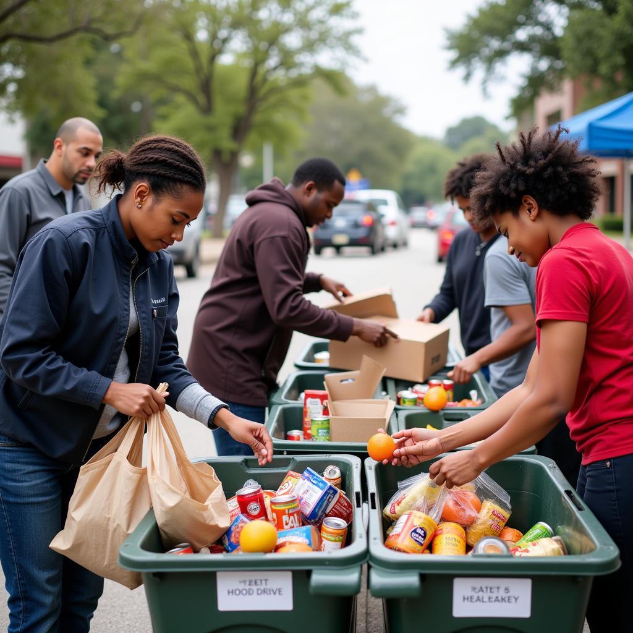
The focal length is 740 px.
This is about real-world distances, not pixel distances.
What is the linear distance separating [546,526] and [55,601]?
154 cm

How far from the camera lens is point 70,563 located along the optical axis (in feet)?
8.34

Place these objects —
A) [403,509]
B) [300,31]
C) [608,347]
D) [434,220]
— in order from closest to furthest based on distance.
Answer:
[608,347] < [403,509] < [300,31] < [434,220]

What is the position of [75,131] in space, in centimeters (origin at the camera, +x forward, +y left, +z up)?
(431, 139, 107)

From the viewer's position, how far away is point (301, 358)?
4578mm

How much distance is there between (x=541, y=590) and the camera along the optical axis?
179 centimetres

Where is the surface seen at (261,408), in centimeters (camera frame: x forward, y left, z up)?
(364, 27, -45)

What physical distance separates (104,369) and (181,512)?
50 cm

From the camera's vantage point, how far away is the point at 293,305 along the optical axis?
3420 millimetres

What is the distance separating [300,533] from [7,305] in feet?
3.50

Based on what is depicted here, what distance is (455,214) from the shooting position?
18.1 m

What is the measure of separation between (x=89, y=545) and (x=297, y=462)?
748 mm

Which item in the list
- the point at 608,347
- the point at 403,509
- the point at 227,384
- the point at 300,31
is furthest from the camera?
the point at 300,31

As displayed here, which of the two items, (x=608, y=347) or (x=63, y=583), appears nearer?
(x=608, y=347)

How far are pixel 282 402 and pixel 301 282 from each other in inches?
22.7

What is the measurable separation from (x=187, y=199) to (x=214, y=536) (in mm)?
1012

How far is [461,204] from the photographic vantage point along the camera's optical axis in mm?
4383

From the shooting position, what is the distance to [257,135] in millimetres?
30312

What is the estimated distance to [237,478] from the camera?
2582 mm

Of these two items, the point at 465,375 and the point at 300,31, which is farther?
the point at 300,31

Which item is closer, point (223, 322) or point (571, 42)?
point (223, 322)

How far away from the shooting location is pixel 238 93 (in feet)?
92.2

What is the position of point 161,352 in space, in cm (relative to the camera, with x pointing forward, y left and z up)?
(268, 56, -13)
